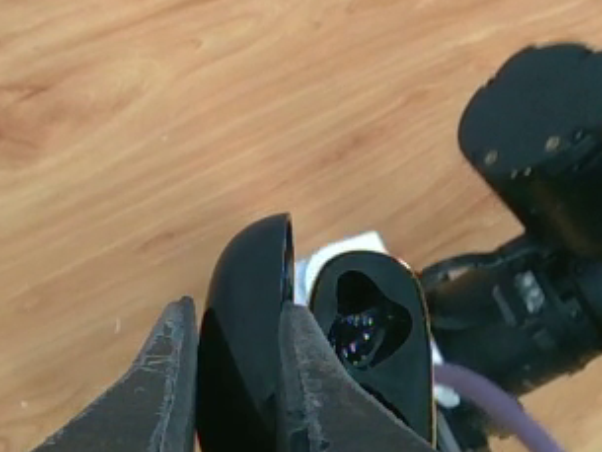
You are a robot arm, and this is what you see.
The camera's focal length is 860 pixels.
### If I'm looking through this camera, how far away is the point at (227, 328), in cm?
14.0cm

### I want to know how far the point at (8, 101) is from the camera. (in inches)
19.9in

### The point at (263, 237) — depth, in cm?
15.1cm

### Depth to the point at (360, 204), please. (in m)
0.541m

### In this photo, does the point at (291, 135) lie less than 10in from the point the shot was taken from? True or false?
false

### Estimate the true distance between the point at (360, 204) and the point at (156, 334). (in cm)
42.1cm

